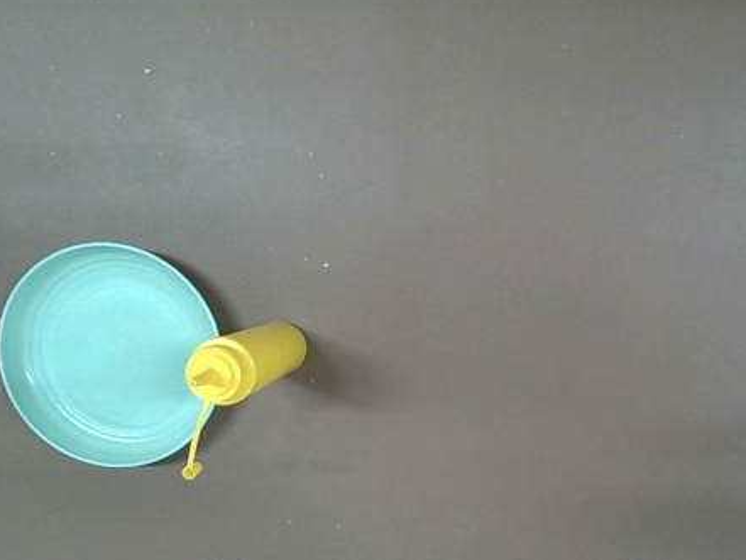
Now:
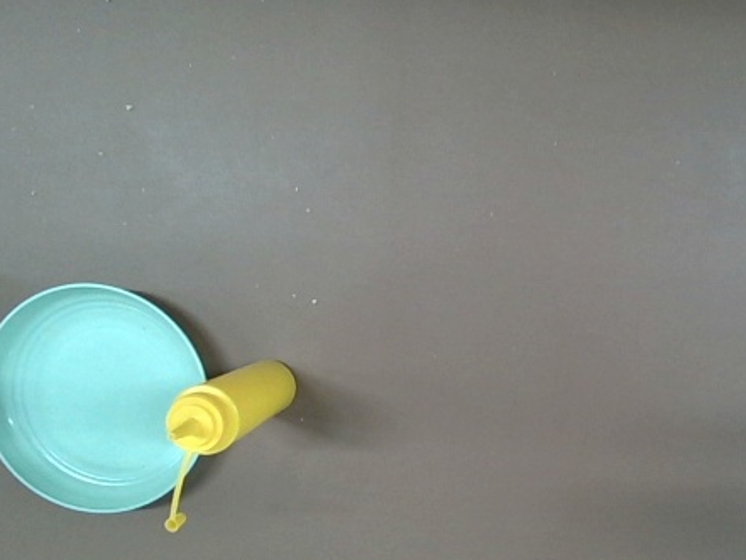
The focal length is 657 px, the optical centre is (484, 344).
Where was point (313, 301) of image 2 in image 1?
[325, 265]
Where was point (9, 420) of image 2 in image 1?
[27, 375]
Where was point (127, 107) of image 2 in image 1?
[146, 70]
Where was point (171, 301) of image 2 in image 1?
[186, 262]
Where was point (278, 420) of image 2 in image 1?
[289, 380]
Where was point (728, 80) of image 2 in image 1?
[733, 55]
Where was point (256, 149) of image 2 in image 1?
[271, 114]
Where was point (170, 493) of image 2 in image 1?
[186, 446]
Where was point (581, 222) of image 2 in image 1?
[587, 192]
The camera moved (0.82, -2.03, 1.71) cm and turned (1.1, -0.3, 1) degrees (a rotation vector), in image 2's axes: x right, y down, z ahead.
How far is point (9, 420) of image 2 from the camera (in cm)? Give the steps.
Match in image 1: (27, 375)
Lens distortion: small
With the camera's turn undone = (27, 375) rotated by (-1.1, 0.3, -1) degrees = (32, 395)
Shift in y = 395 - 420 = -25 px
Pixels from centre = 395 - 344 = 51 px
Depth = (focal length * move down - pixels from centre * move ahead) / shift = (657 * (-2.03) - 51 * 1.71) / (-25) = (-1333.71 - 87.21) / (-25) = -1420.92 / (-25) = 56.8 cm
